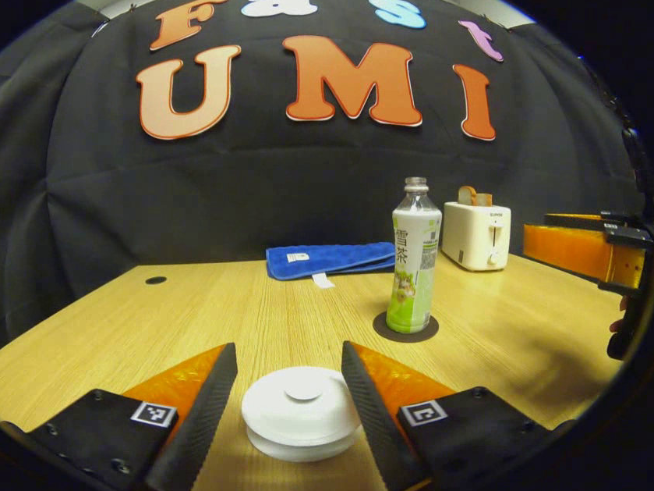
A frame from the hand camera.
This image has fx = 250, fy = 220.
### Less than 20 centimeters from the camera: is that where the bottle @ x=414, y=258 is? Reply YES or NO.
NO.

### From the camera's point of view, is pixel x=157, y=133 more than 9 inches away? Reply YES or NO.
YES.

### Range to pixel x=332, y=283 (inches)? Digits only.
20.7

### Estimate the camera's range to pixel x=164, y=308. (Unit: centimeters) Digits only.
37.5

